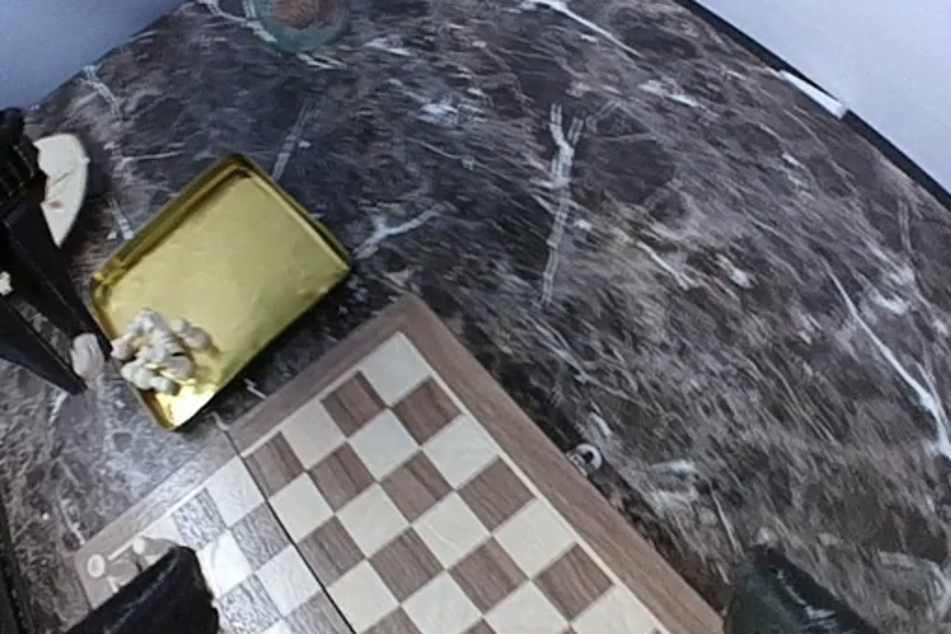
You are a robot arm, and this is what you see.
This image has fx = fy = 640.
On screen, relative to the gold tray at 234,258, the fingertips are lower.
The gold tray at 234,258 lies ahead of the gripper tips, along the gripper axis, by 35.0 cm.
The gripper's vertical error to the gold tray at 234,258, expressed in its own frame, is 10.1 cm down.
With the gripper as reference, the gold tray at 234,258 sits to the left.
